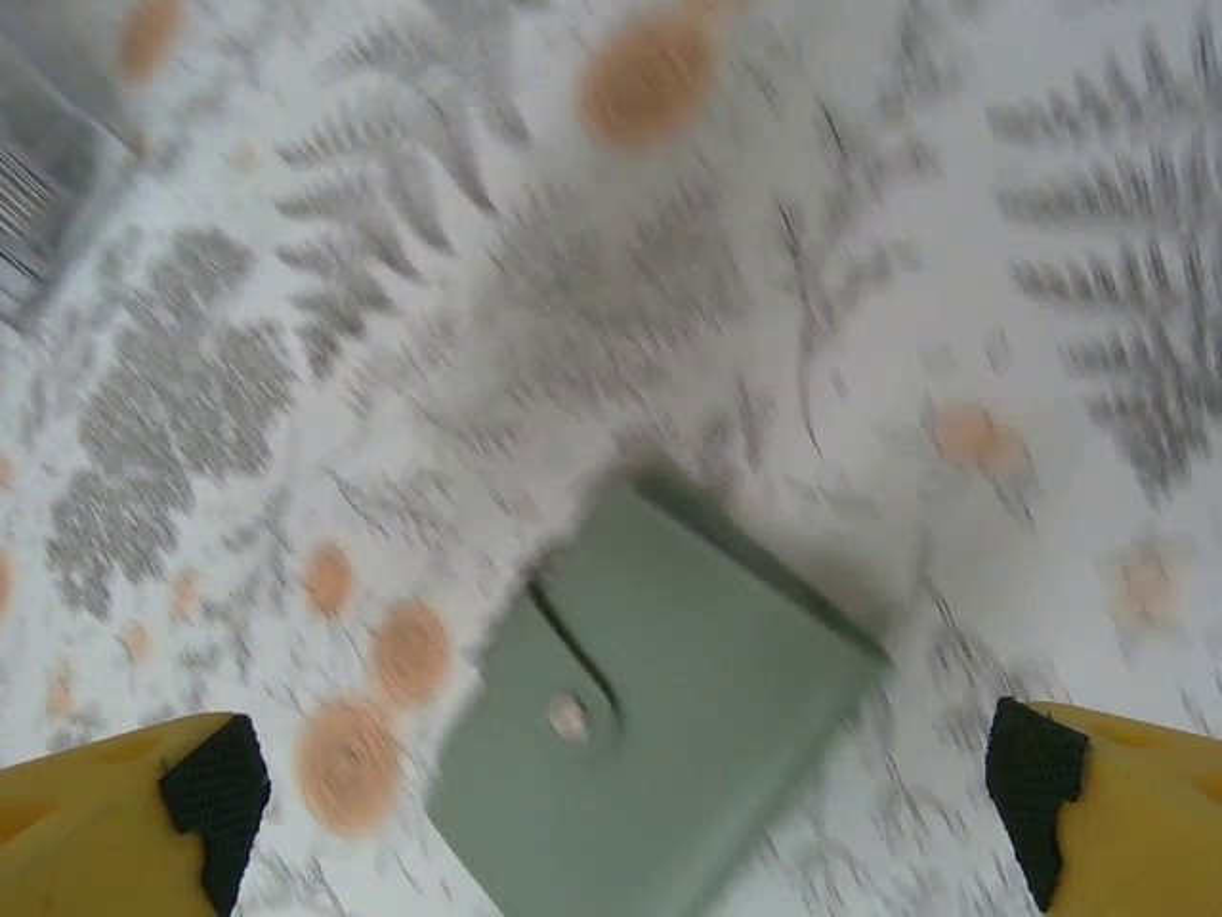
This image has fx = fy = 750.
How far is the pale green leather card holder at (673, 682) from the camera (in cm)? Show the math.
Real size ≈ 8.0 cm
Edge pixels: (502, 625), (760, 834)
Size in the image = √((760 - 502)² + (834 - 625)²) = 332 px
Distance = focal length · real size / size in the image = 750 · 8.0 / 332 = 18.1 cm
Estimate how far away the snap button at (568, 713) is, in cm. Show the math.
Real size ≈ 1.1 cm
Edge pixels: (568, 694), (568, 742)
Size in the image = 742 - 694 = 48 px
Distance = focal length · real size / size in the image = 750 · 1.1 / 48 = 17.2 cm
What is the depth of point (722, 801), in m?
0.166
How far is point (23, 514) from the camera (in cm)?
30.2
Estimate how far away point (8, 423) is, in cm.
31.4
